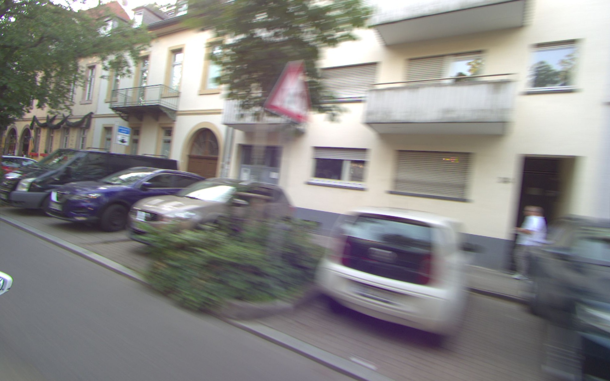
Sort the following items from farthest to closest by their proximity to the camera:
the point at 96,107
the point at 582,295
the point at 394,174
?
1. the point at 96,107
2. the point at 394,174
3. the point at 582,295

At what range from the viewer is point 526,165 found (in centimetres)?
1026

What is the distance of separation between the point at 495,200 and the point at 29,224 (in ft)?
38.3

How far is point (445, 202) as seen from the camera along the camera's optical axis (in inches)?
346

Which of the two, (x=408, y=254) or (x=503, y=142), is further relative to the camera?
(x=503, y=142)

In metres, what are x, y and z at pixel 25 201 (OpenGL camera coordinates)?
(-7.31, -0.06, -8.17)

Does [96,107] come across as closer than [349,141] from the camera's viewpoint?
No

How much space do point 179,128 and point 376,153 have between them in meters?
9.90

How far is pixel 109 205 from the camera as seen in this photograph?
7514mm

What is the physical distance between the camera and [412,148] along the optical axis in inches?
368

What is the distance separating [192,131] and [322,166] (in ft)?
20.4

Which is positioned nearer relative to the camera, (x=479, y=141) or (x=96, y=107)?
(x=479, y=141)

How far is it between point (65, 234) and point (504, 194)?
10.6 m

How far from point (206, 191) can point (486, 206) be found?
7099 millimetres

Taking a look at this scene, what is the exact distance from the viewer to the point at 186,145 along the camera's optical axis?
1486 cm

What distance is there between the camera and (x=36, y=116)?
2398 centimetres

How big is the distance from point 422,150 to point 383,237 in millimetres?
5368

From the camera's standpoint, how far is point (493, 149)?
326 inches

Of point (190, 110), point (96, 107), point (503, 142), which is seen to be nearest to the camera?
point (503, 142)

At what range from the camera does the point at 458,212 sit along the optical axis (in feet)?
28.2

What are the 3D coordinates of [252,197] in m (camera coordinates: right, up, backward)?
(-0.82, 0.02, -4.75)

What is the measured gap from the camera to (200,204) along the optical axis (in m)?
6.14

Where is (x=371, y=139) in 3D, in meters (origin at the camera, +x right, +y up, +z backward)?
(2.09, 1.84, -10.01)
